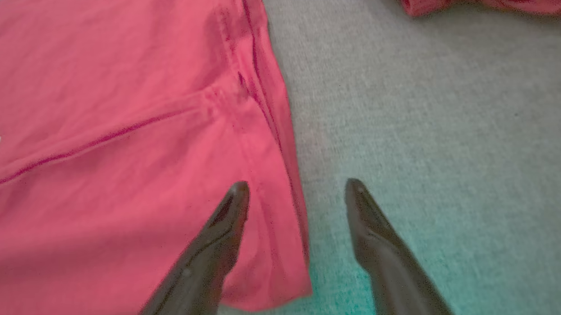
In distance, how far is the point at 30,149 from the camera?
13.7cm

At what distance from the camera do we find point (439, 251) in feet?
0.33

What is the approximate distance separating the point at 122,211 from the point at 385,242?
0.336ft

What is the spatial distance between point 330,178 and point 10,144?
158 mm

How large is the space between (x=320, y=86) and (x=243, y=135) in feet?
0.15

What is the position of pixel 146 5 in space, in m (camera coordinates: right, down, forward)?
(-0.084, -0.095, 0.178)

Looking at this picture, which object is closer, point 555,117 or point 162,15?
point 555,117

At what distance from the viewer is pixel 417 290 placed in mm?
60

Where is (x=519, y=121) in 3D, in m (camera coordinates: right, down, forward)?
(0.108, -0.016, 0.118)

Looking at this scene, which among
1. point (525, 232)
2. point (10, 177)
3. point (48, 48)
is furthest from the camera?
point (48, 48)

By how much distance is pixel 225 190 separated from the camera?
0.11 metres

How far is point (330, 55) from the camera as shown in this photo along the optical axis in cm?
14.6

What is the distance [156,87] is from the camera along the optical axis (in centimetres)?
14.6

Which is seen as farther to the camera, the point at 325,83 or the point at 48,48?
the point at 48,48

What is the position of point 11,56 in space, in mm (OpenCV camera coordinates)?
(-167, -63, 174)

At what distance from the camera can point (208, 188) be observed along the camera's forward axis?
4.53 inches

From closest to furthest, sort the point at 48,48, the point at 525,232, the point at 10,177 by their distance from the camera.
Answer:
1. the point at 525,232
2. the point at 10,177
3. the point at 48,48

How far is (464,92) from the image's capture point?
0.13m

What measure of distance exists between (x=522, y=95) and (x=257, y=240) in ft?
0.46

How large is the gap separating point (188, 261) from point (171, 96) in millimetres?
93

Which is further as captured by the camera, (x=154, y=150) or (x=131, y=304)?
(x=154, y=150)

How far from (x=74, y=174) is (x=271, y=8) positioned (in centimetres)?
13.8

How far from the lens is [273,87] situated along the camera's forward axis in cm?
13.6
